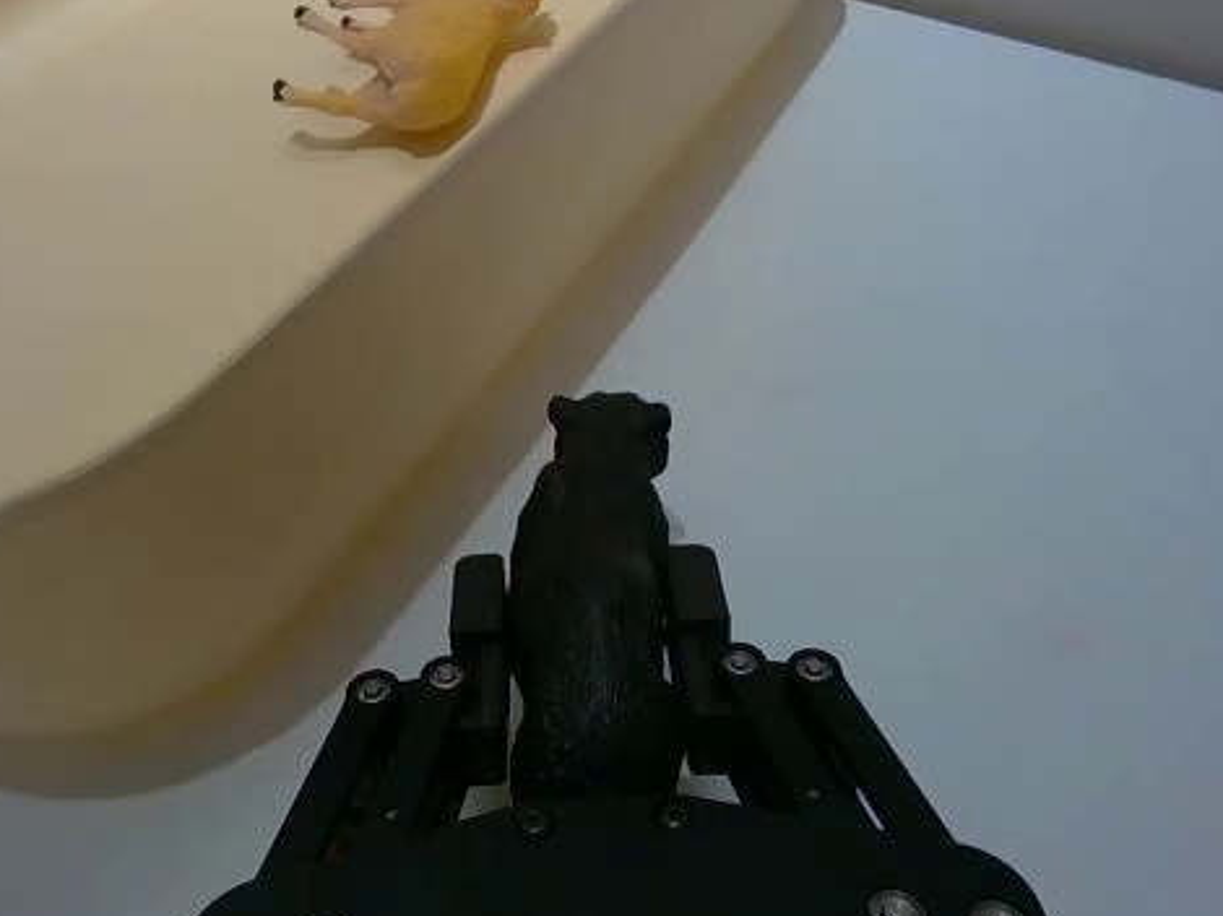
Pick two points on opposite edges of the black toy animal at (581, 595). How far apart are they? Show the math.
Real span ≈ 2.4 cm
Edges: (510, 598), (666, 593)
Span in the image = √((666 - 510)² + (598 - 593)²) = 156 px
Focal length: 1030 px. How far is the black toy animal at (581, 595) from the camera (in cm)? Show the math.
Depth = focal length · real span / span in the image = 1030 · 2.4 / 156 = 15.8 cm
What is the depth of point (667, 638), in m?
0.155
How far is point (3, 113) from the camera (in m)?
0.322
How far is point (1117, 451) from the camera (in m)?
0.231
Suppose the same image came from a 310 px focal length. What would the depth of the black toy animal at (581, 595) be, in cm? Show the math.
Depth = focal length · real span / span in the image = 310 · 2.4 / 156 = 4.8 cm
